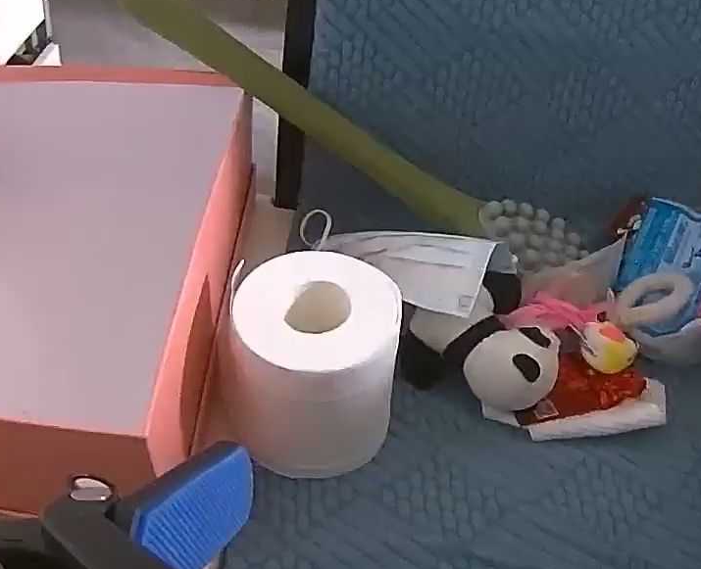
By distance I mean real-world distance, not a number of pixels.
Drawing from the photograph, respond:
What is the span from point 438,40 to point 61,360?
35.0 cm

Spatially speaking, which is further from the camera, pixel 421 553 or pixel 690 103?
pixel 690 103

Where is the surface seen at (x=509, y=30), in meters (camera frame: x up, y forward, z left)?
(0.185, 0.504, -0.110)

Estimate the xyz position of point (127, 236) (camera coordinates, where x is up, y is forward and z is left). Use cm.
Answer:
(3.8, 57.3, 18.0)

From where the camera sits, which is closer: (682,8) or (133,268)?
(682,8)

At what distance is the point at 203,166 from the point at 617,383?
36.0cm

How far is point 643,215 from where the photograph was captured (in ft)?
1.871

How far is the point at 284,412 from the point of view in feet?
1.283

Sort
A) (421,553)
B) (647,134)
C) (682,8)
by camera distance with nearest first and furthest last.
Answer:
(421,553) → (682,8) → (647,134)

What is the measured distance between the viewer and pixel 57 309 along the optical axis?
1.692ft

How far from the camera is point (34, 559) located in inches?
3.47

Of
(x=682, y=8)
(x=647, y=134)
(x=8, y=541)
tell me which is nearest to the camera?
(x=8, y=541)

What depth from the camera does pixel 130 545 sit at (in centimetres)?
8.8

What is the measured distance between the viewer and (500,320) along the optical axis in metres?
0.473

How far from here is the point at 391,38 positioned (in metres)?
0.513

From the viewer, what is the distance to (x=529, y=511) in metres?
0.419

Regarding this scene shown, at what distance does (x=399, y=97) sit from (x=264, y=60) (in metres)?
0.112

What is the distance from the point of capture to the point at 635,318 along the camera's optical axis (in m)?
0.485

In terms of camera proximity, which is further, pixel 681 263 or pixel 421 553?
pixel 681 263

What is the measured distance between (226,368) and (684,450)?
1.002ft

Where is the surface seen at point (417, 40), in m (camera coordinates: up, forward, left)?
(0.177, 0.513, -0.044)

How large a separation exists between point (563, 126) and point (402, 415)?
25.8 centimetres

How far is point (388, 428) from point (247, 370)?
0.110 metres
